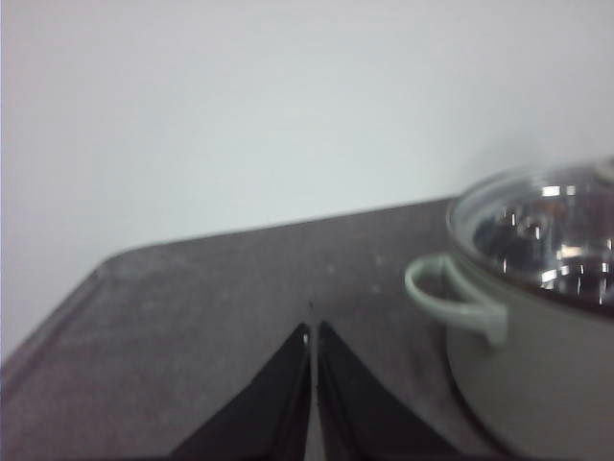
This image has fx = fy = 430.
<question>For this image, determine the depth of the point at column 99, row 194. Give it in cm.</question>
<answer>Approximately 73.9 cm.</answer>
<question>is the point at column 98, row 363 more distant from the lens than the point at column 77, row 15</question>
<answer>No.</answer>
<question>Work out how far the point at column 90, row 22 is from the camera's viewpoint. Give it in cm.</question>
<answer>Approximately 64.8 cm.</answer>
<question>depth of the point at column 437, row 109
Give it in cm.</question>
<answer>Approximately 71.6 cm.</answer>
